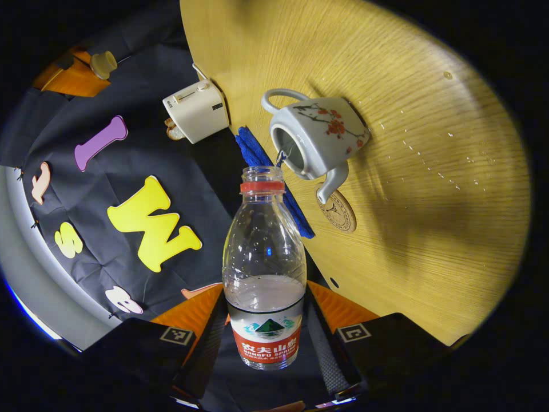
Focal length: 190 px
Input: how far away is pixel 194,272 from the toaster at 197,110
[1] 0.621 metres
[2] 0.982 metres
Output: [1]
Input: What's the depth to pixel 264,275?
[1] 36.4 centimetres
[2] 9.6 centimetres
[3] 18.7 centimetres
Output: [2]
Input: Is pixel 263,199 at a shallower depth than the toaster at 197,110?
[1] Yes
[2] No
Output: [1]
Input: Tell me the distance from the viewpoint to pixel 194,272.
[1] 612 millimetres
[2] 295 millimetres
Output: [1]
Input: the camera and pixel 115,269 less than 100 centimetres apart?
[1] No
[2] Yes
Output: [2]
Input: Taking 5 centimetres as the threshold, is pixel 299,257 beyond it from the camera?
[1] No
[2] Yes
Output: [2]
